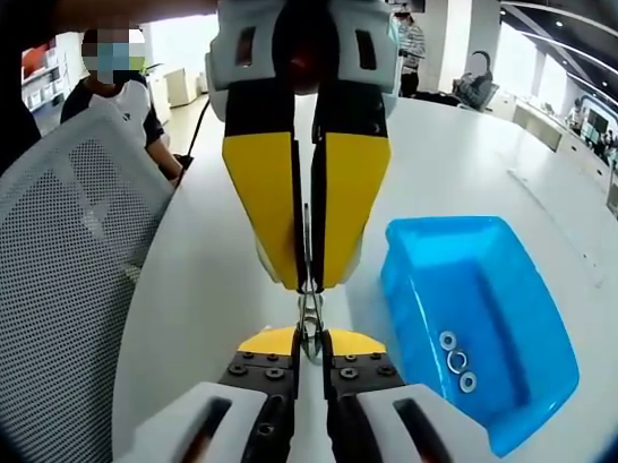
So how far away from us is pixel (279, 178) in this picture?
~0.066 m.
Roughly how far is pixel (393, 248) from pixel (392, 206) in the actual scene?
~0.117 m.
From pixel (286, 174), how far is pixel (258, 294)?
~0.131 m.
Report the depth value at pixel (387, 91).
~0.071 m.
Is pixel (258, 294) less than 0.3 m out from the lens? Return a boolean.
True
From the camera's point of view, is pixel (327, 325) or pixel (392, 206) farther away?
Pixel (392, 206).
From where this photo was taken, how far away is pixel (393, 248)?
~0.146 m.
Roughly how far is pixel (279, 178) from pixel (327, 325) in the actual scene?
~0.125 m.
